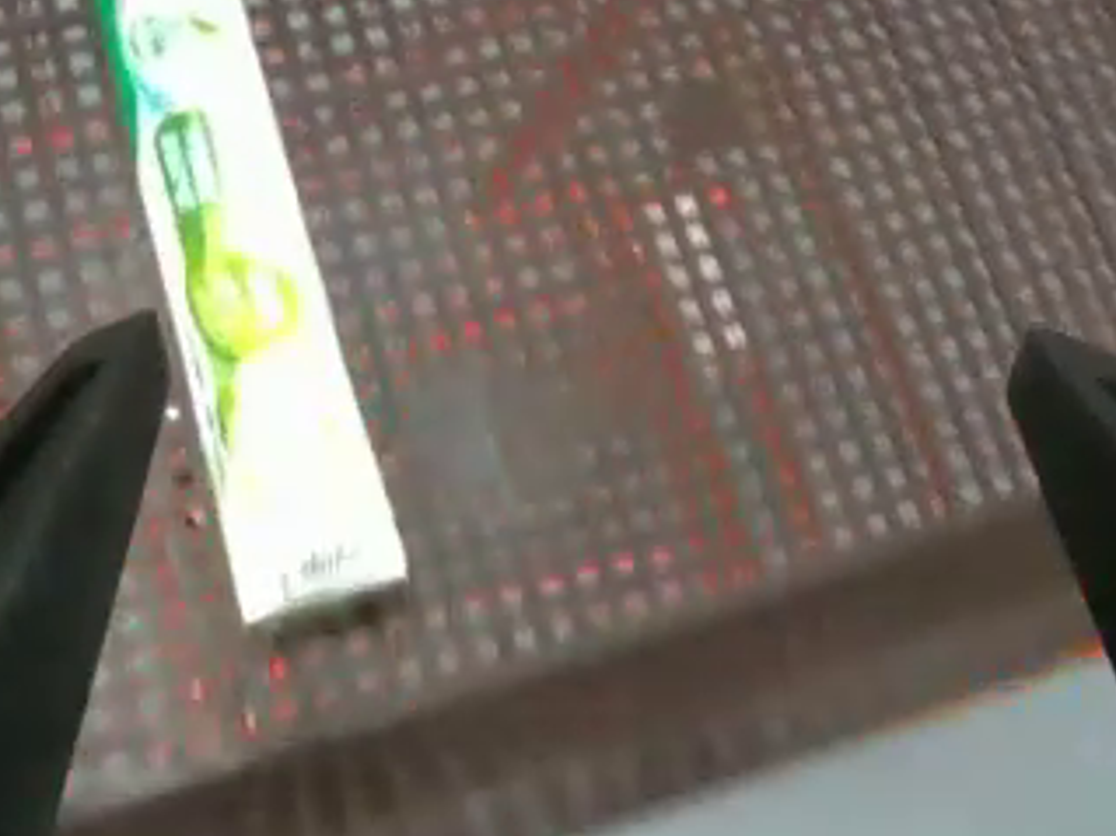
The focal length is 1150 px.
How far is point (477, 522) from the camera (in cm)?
32.3
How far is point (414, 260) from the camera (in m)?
0.34
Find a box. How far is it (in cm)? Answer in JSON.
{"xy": [316, 550], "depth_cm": 28.2}
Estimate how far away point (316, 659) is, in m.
0.31
